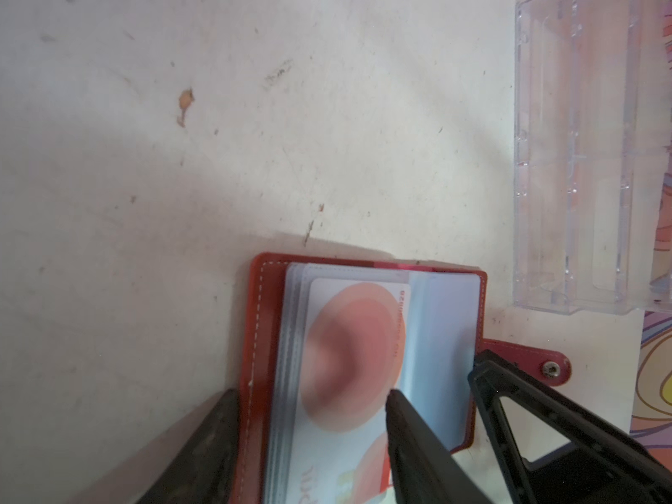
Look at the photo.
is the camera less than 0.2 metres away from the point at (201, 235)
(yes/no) Yes
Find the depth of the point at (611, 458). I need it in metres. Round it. It's 0.13 metres away.
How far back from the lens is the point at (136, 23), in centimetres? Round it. Estimated at 7 centimetres.
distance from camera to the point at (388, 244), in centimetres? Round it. 14 centimetres from the camera.
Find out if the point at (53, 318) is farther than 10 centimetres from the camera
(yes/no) No
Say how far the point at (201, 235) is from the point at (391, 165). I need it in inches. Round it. 3 inches or so.
